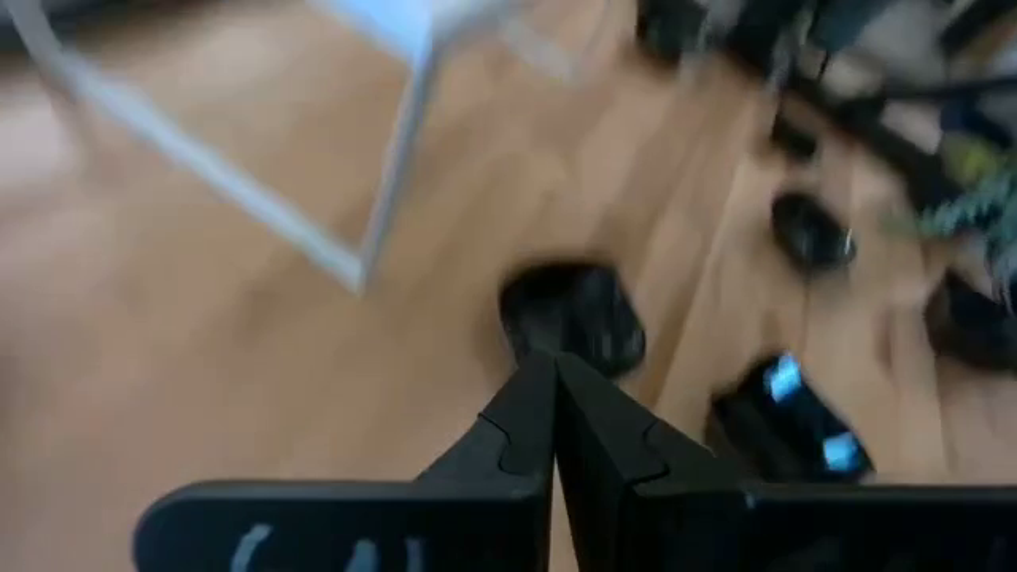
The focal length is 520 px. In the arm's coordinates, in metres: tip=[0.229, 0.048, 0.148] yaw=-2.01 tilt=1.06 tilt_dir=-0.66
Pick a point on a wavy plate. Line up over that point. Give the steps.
Wavy plate: at (571, 312)
Going straight down, the gripper lands at: (411, 536)
Error right in the image: about 0.067 m
Error up in the image: about 0.113 m
Image right, in the arm's axes = (cos(yaw), sin(yaw)) = (cos(-2.01), sin(-2.01)) = (-0.425, -0.905)
Image up, in the arm's axes = (-sin(yaw), cos(yaw)) = (0.905, -0.425)
Move = error right * image right + error up * image up = 0.067 * (-0.425, -0.905) + 0.113 * (0.905, -0.425) = (0.074, -0.109) m
New position = tip + move = (0.229, 0.048) + (0.074, -0.109) = (0.303, -0.061) m
Length of the move = sqrt(0.074^2 + (-0.109)^2) = 0.132 m
Lined up before moving (within 0.02 m)? 0.132 >= 0.02, so no
